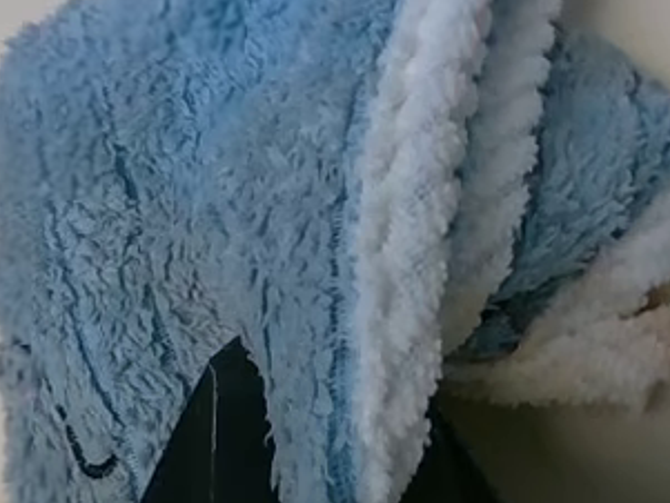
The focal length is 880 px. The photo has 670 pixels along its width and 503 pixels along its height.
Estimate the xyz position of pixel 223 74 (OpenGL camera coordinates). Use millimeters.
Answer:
(-16, 24, -122)

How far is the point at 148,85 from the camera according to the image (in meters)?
0.13

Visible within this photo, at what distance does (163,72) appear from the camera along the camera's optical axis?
0.415 feet

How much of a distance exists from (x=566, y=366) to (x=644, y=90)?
3.8 cm

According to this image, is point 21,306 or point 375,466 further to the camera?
point 21,306

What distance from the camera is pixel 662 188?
4.72 inches

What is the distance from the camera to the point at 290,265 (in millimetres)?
102

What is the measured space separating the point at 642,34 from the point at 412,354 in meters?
0.08

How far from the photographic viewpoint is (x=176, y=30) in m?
0.13

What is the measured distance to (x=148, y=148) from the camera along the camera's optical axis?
12.5cm

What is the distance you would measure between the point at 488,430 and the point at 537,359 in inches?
0.99

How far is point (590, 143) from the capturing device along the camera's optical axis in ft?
0.39

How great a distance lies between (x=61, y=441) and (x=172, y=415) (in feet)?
0.06

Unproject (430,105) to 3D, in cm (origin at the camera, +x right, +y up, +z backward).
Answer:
(1.0, 1.6, -10.2)

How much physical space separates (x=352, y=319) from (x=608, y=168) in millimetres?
44

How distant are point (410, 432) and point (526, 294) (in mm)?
37

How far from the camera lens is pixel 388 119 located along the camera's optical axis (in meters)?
0.10

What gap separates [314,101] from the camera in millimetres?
108

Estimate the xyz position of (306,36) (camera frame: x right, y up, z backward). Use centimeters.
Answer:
(-0.4, 2.7, -11.4)

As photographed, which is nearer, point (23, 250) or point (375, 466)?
point (375, 466)

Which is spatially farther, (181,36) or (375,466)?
(181,36)
